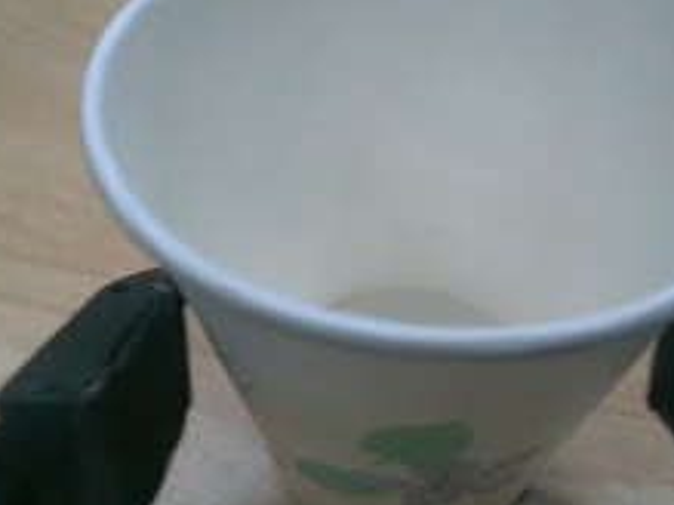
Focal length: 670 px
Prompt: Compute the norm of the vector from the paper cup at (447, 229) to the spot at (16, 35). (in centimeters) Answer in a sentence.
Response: The distance of the paper cup at (447, 229) from the spot at (16, 35) is about 18.5 centimeters.

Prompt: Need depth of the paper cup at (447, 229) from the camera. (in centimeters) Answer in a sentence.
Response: The range from the camera to the paper cup at (447, 229) is 11.3 centimeters.

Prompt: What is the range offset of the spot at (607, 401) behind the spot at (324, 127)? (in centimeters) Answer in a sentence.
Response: The spot at (607, 401) sits deeper in the scene than the spot at (324, 127), by 3.6 centimeters.

